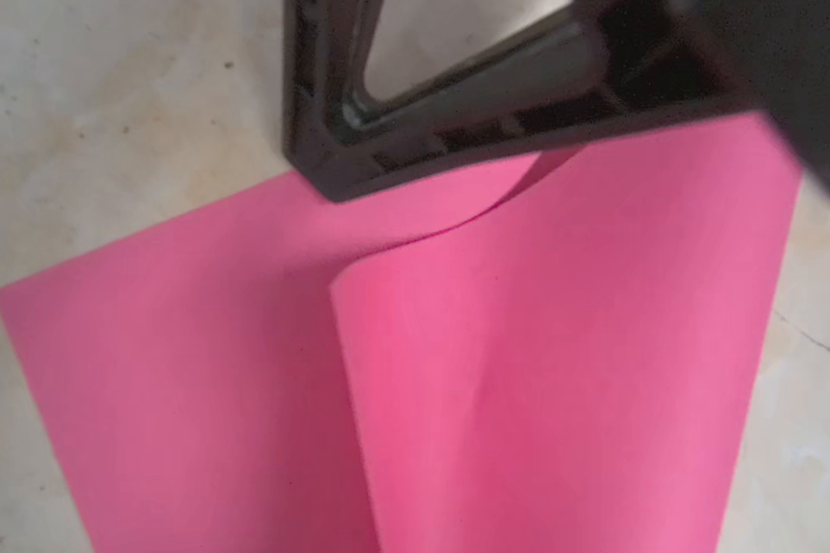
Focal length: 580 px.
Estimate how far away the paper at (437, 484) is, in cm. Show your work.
Physical size ≈ 13.2 cm
Edge pixels: (87, 530), (736, 446)
Apparent size = √((736 − 87)² + (530 − 446)²) = 654 px
Depth = focal length × physical size ÷ apparent size = 580 × 13.2 ÷ 654 = 11.7 cm
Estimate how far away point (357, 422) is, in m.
0.11
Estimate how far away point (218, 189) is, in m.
0.11
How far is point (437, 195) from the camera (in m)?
0.12
